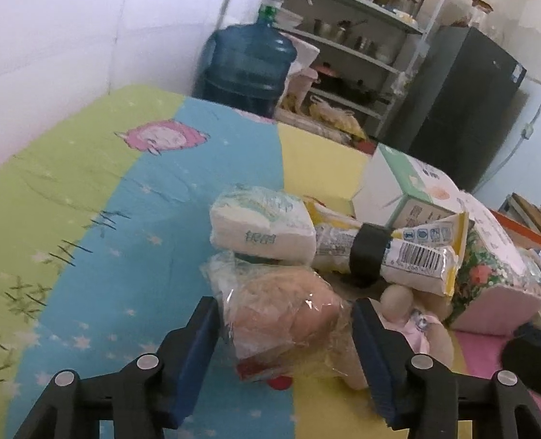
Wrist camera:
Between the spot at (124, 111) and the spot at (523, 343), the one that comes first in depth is the spot at (523, 343).
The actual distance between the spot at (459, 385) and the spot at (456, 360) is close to 13.4 centimeters.
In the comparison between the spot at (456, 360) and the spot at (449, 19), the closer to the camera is the spot at (456, 360).
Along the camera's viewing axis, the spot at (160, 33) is 44.5 centimeters out.
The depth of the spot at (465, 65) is 139.2 centimeters.
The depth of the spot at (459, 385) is 6.1 centimeters.
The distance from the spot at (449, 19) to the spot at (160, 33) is 226.2 centimeters.
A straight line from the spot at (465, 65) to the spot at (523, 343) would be 199.9 centimeters long.
